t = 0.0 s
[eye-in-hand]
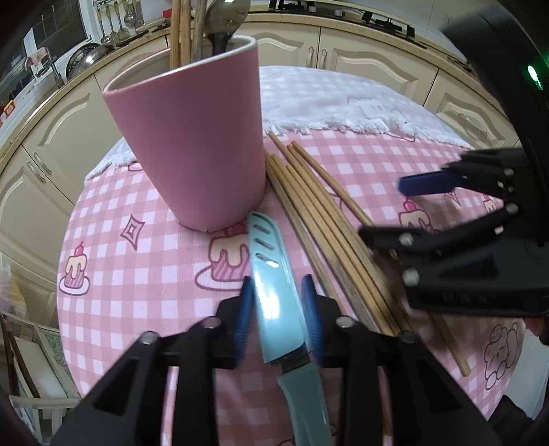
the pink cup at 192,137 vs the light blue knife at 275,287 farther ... The light blue knife.
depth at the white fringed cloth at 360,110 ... 9 inches.
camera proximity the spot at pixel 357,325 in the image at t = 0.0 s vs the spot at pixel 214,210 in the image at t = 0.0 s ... The spot at pixel 357,325 in the image at t = 0.0 s.
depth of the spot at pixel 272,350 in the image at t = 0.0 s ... 4 inches.
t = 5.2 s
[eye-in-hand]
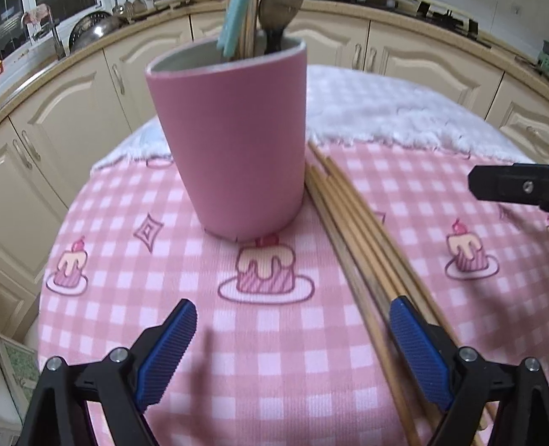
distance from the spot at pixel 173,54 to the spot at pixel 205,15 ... 43 inches.
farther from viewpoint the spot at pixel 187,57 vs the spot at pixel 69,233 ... The spot at pixel 69,233.
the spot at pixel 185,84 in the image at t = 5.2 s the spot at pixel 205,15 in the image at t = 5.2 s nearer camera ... The spot at pixel 185,84 in the image at t = 5.2 s.
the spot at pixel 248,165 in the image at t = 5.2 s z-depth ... 5 inches.
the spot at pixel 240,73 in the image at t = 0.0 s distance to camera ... 3 inches.
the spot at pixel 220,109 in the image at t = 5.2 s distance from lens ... 4 inches.
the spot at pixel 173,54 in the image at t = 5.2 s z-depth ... 5 inches.
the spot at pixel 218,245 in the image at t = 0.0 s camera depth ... 5 inches.
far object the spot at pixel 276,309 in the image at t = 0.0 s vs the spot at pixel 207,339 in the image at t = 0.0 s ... The spot at pixel 276,309 in the image at t = 0.0 s.
